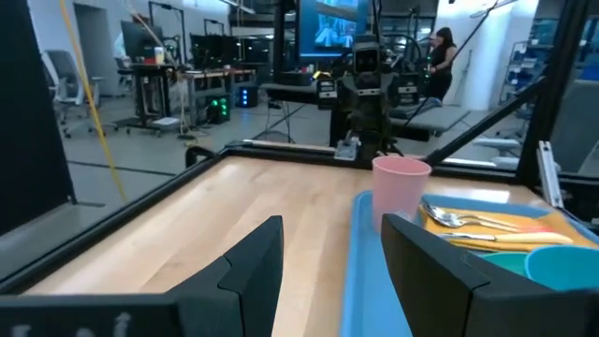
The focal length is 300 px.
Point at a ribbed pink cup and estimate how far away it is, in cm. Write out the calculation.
Position in the image: (398, 186)
Endpoints: (372, 194), (422, 194)
Apparent size = 422 - 372 = 50 px
Actual size: about 6.9 cm
Depth = focal length * actual size / apparent size = 300 * 6.9 / 50 = 41.4 cm
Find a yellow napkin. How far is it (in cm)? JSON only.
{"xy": [552, 221], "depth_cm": 49.4}
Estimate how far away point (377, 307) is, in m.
0.32
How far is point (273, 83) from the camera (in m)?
1.32
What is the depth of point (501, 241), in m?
0.44
